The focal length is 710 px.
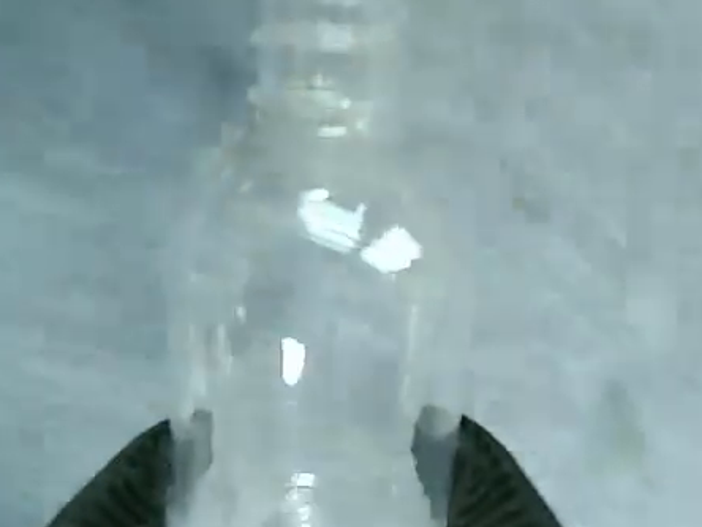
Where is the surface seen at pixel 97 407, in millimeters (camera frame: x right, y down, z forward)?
(-63, 36, 175)

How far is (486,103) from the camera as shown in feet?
0.549

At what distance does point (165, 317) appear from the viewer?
6.72 inches

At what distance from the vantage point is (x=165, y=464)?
4.09 inches

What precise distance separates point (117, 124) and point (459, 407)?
0.352 feet

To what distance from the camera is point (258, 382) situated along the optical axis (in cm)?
16.0

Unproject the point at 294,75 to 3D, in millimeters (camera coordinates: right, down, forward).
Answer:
(-12, -41, 159)

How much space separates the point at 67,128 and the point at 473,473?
11.7 cm

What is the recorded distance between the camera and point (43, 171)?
0.163 meters

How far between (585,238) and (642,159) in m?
0.022

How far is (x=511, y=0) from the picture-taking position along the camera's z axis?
0.536ft

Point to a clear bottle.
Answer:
[321, 284]

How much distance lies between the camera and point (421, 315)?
0.168 meters

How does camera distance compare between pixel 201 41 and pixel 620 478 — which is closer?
pixel 201 41

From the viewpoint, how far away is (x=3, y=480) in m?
0.177

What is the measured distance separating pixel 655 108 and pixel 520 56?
35mm
